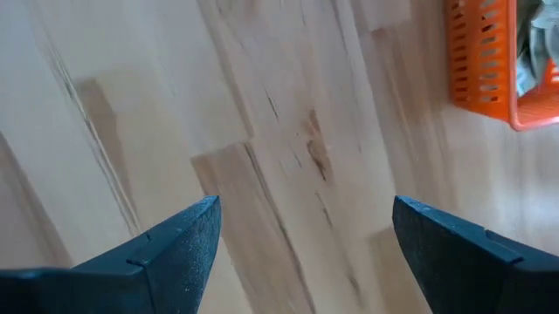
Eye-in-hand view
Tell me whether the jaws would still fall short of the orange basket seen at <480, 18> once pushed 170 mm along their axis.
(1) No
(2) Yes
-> (1) No
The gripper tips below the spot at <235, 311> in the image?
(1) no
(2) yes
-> (1) no
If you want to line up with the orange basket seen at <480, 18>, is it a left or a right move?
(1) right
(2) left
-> (1) right
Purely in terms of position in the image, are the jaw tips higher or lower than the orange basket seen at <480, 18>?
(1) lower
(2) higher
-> (1) lower
